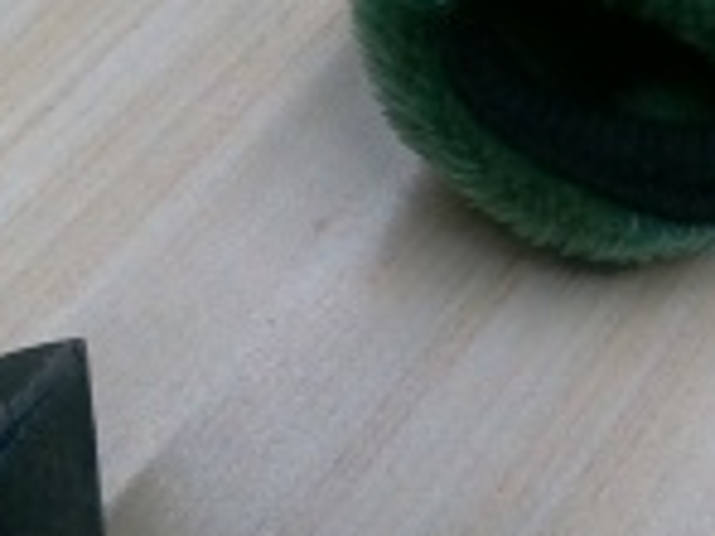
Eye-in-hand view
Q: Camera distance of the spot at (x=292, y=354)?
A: 11.4 cm
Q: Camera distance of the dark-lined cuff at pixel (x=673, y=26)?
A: 9.6 cm
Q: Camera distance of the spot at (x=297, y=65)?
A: 13.6 cm
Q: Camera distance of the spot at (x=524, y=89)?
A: 10.3 cm
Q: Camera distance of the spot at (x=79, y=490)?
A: 8.5 cm
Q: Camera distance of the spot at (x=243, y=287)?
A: 11.9 cm
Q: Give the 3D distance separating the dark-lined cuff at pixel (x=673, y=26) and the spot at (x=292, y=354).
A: 5.1 cm
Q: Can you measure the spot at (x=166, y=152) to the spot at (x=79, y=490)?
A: 5.4 cm
